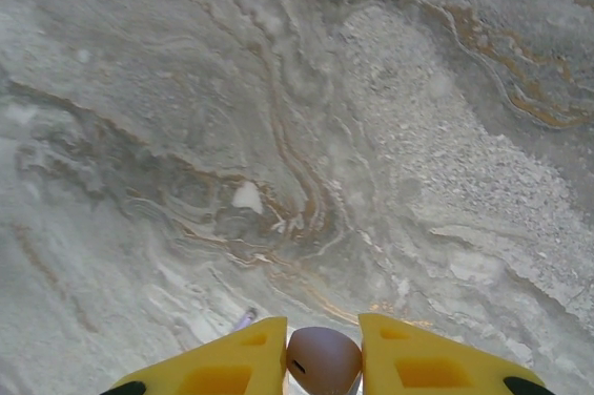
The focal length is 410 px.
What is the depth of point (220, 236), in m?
0.258
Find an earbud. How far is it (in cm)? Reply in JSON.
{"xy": [323, 357], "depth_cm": 8.6}
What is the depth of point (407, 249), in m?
0.214
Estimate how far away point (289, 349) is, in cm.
8.9
